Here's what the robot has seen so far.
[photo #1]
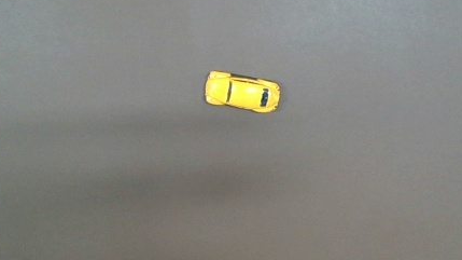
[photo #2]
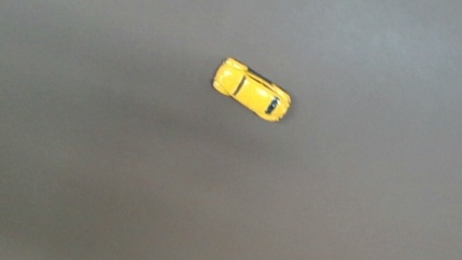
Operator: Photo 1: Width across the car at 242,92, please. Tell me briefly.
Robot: Around 4.5 centimetres, I'd say.
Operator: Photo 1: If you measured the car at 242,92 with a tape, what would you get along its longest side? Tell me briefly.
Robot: About 10.6 centimetres.
